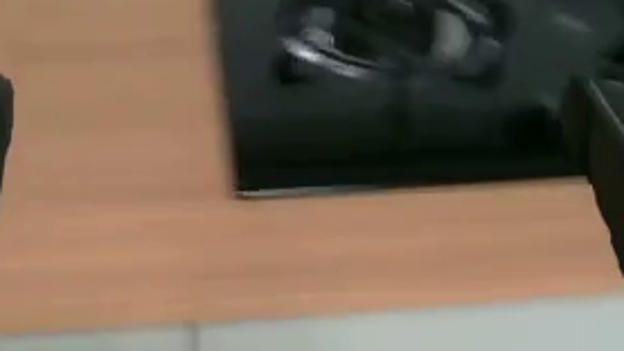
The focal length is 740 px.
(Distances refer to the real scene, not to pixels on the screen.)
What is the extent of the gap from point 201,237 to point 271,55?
231mm

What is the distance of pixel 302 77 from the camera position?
2.082ft

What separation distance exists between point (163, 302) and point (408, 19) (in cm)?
36.4

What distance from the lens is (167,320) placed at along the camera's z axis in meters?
0.44

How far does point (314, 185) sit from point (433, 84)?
0.553 feet

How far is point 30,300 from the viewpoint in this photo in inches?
17.29

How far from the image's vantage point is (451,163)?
559 mm

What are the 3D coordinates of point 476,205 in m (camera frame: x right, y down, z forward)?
(0.113, 0.020, 0.529)

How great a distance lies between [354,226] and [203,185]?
112 millimetres

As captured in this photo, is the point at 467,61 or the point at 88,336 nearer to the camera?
the point at 88,336

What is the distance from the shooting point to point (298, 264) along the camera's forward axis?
18.86 inches

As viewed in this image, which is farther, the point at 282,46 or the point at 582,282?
the point at 282,46

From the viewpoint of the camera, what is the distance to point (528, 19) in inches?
28.86

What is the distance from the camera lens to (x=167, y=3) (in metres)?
0.74

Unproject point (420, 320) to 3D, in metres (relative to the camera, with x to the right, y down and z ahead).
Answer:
(0.066, 0.089, 0.474)

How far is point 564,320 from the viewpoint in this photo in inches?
19.96

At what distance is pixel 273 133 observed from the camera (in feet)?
1.89

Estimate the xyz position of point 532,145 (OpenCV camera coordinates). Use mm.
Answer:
(167, -24, 580)

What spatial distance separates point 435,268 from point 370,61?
0.23 m

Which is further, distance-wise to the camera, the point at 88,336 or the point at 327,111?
the point at 327,111

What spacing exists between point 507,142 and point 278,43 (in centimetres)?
22.5
